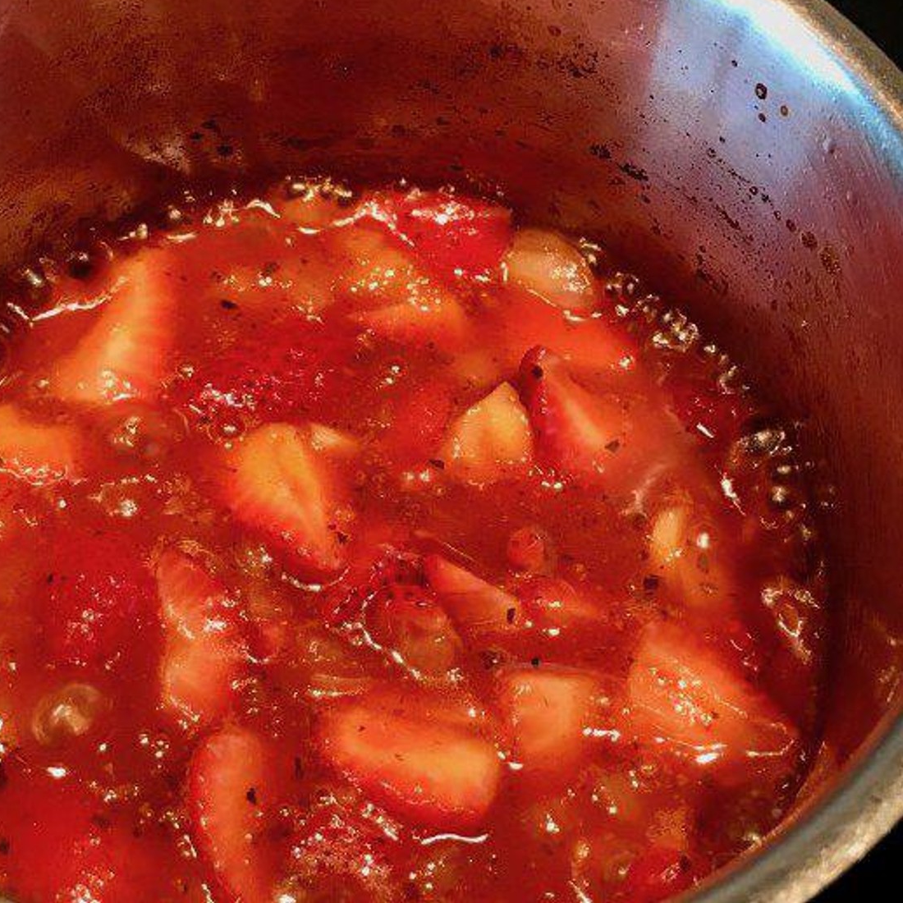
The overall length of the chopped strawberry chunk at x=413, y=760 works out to 2.8cm.
